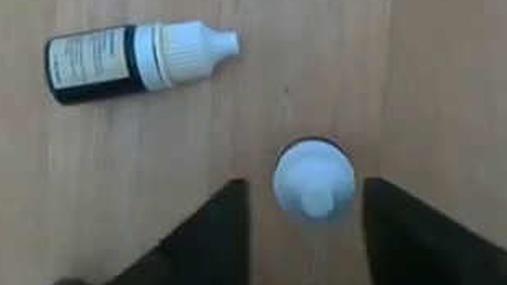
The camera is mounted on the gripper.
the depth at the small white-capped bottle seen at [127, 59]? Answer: 12.5 centimetres
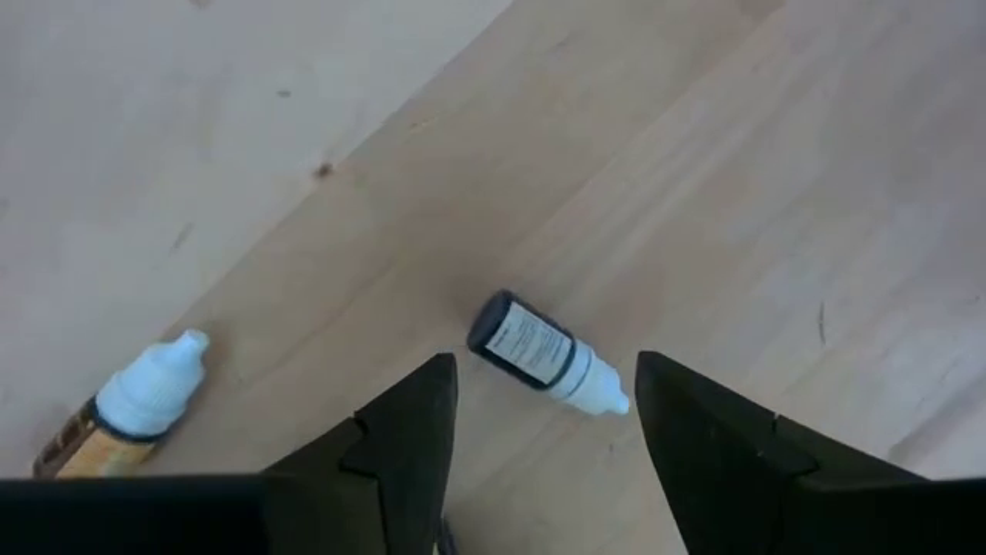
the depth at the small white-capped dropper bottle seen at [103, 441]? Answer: 11.2 centimetres
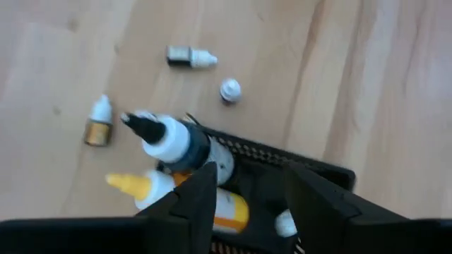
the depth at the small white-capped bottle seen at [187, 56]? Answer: 21.3 centimetres
